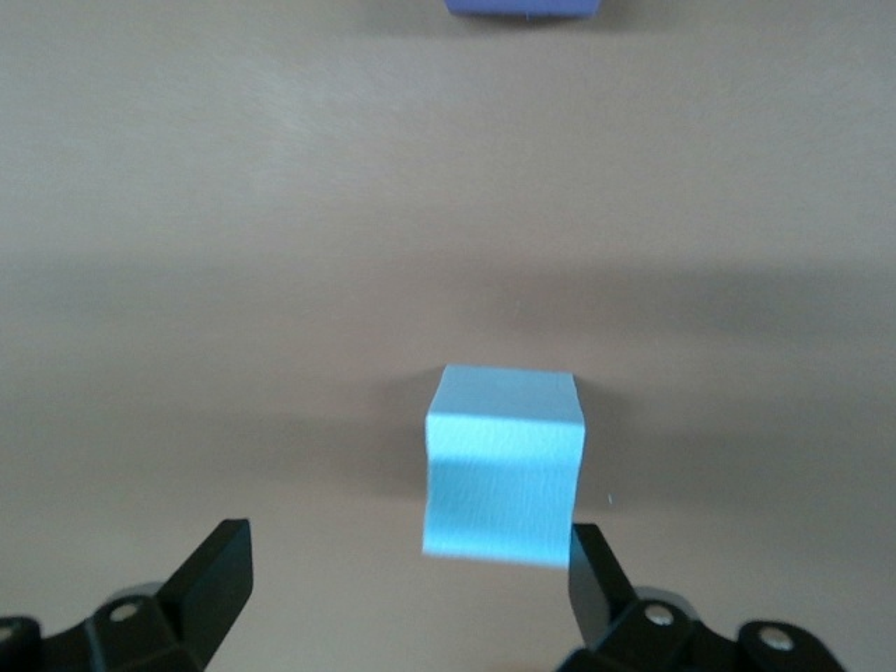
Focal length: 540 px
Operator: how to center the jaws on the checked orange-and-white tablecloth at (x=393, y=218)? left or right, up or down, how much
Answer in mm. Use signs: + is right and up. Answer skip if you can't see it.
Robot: skip
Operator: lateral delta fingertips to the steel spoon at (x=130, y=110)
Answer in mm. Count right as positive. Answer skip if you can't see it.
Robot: skip
Operator: Find a blue block and give the pixel. Answer skip if you can't see it.
Robot: (x=501, y=462)
